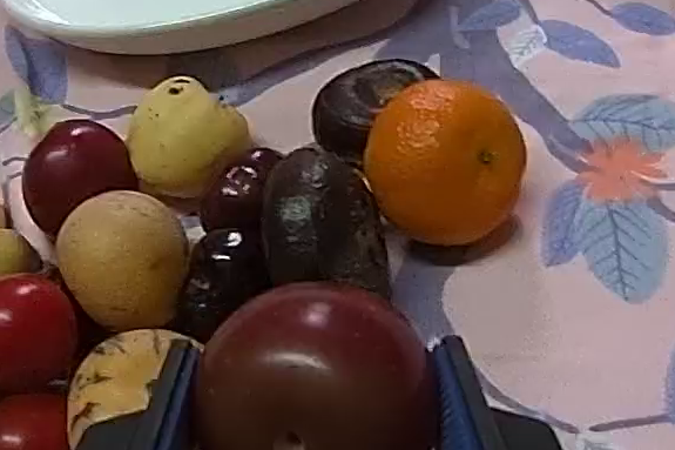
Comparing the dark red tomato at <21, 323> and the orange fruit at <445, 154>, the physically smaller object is the dark red tomato.
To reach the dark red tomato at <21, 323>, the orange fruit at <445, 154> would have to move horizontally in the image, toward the left.
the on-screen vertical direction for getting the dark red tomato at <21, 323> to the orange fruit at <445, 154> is up
